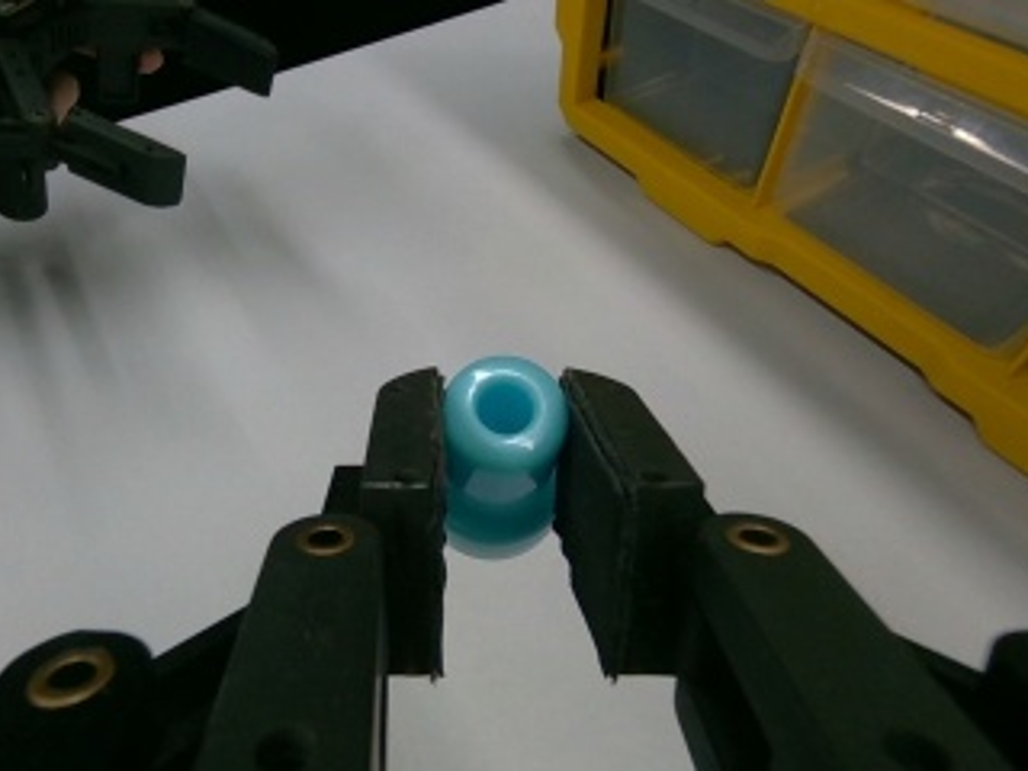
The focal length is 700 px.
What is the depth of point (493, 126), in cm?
42.1
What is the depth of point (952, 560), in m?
0.23
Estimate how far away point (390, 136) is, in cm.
42.0
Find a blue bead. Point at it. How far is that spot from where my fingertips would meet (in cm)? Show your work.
Where the fingertips would meet: at (497, 425), depth: about 11.2 cm
Blue bead: at (502, 435), depth: about 9.5 cm
Forward = object depth - fingertip depth = 9.5 - 11.2 = -1.7 cm
Right of the fingertips: about -0.1 cm
Down from the fingertips: about 0.0 cm
Total distance = sqrt(forward^2 + right^2 + down^2) = sqrt((-1.7)^2 + (-0.1)^2 + 0.0^2) = 1.7 cm
